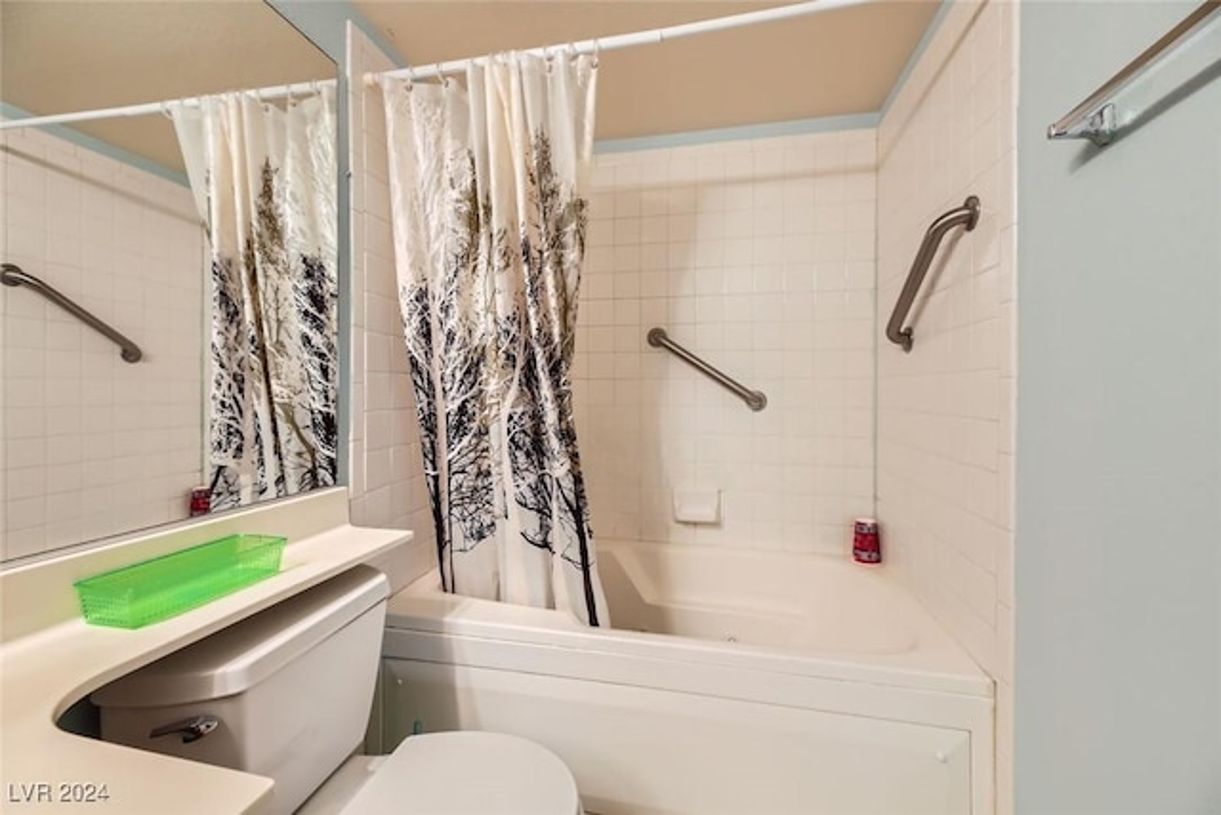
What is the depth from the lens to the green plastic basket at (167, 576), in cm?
72.6
